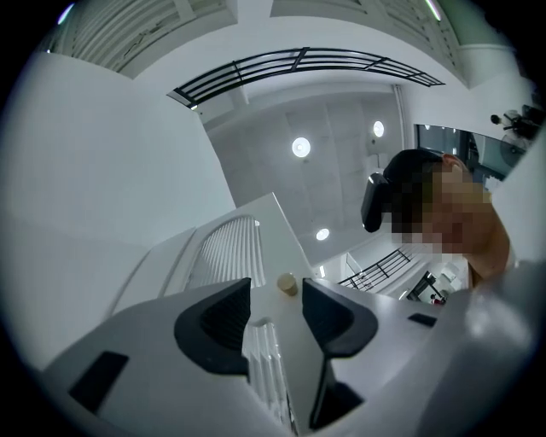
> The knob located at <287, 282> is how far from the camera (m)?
About 0.120 m.
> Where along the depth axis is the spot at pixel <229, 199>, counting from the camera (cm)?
Around 173.6 cm.
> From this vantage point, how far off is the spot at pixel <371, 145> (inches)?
The camera is 154.7 in from the spot at pixel <371, 145>.
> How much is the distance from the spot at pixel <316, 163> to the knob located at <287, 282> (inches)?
About 190.0 in.
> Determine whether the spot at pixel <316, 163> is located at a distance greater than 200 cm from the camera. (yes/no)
Yes.
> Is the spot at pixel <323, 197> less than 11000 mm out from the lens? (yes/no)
Yes.
